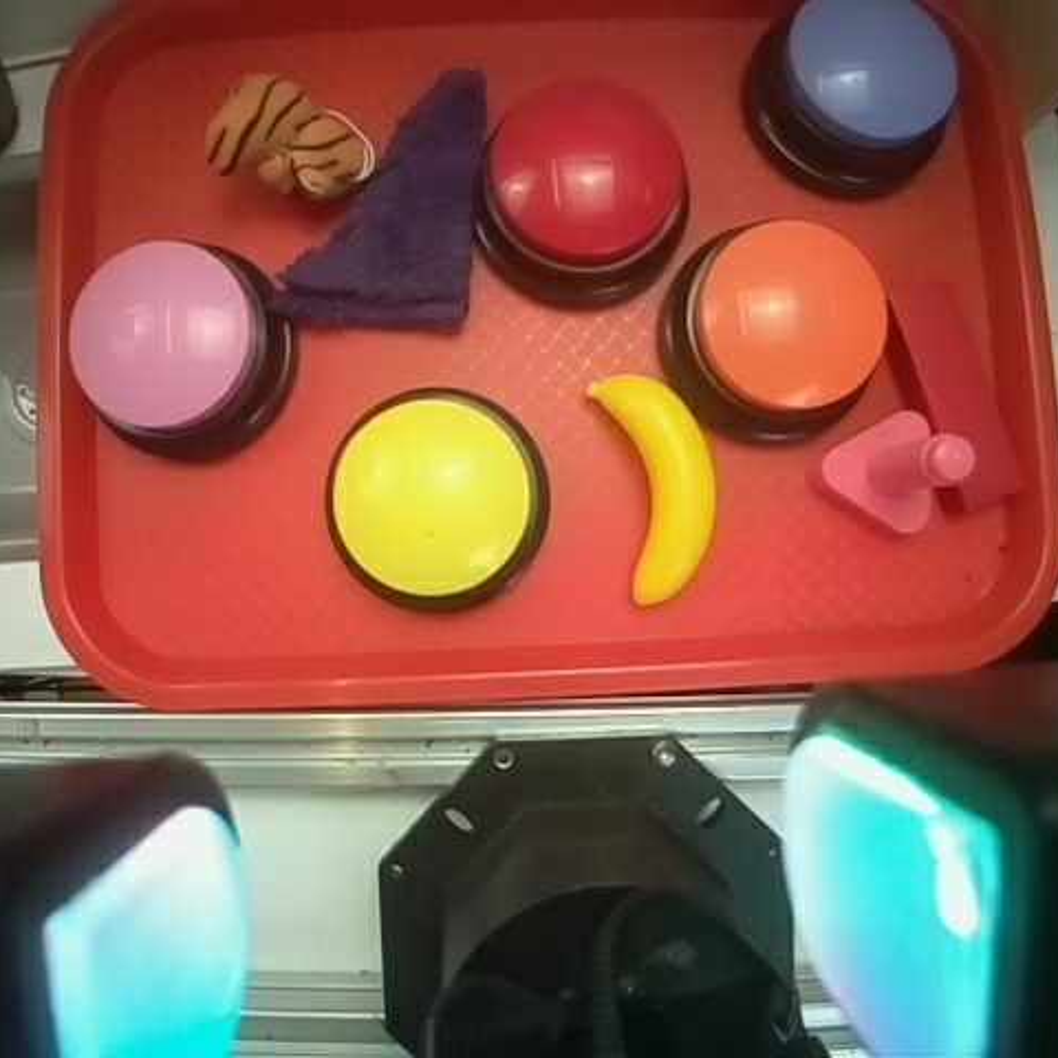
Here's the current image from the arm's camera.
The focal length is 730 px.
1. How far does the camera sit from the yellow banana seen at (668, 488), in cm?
The range from the camera to the yellow banana seen at (668, 488) is 27.6 cm.
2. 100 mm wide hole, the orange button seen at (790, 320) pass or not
Yes.
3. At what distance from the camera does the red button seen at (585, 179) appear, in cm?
Looking through the camera, the red button seen at (585, 179) is about 26.1 cm away.
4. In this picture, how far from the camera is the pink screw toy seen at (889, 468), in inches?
The pink screw toy seen at (889, 468) is at a depth of 10.9 in.
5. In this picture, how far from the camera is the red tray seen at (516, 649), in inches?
Measured from the camera, the red tray seen at (516, 649) is 11.4 in away.
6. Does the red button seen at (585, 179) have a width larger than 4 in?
No.
